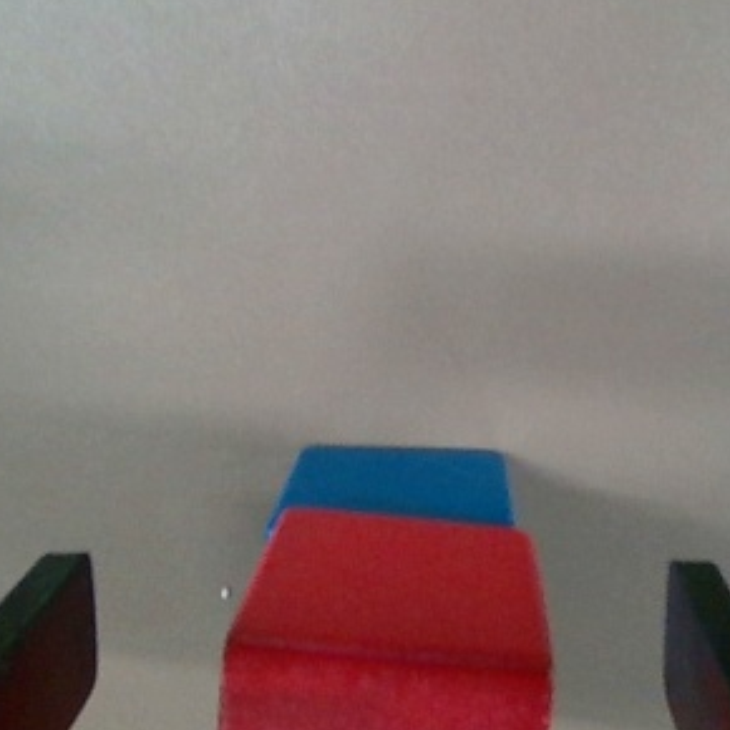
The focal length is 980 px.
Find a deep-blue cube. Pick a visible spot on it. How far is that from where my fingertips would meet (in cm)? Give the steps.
Where the fingertips would meet: at (390, 585), depth ≈ 16.4 cm
Deep-blue cube: at (393, 487), depth ≈ 21.6 cm
Forward = object depth − fingertip depth = 21.6 − 16.4 = 5.2 cm
Right of the fingertips ≈ -0.3 cm
Down from the fingertips ≈ -0.3 cm
Total distance = √(forward² + right² + down²) = √(5.2² + (-0.3)² + (-0.3)²) = 5.2 cm
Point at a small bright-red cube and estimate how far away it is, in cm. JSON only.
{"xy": [388, 678], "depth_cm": 14.6}
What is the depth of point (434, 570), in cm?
17.5
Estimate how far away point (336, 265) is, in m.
0.233
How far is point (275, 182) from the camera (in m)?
0.231
